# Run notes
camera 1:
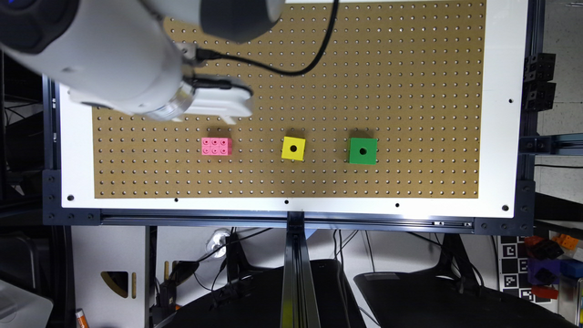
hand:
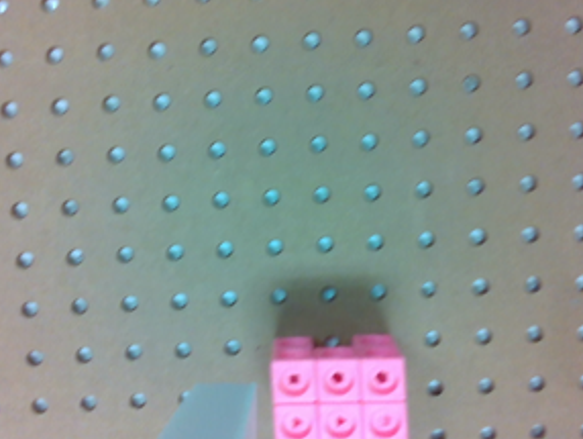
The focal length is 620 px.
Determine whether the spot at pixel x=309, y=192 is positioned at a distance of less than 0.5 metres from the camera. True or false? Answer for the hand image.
true
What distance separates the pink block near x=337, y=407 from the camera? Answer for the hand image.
approximately 0.280 metres
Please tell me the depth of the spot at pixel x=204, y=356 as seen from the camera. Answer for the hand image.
approximately 0.319 metres
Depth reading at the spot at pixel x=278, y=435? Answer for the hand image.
approximately 0.280 metres
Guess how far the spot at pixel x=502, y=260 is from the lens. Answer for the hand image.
approximately 0.312 metres
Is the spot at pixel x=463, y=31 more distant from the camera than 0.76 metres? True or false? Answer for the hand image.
false
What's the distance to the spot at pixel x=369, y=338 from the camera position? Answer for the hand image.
approximately 0.311 metres
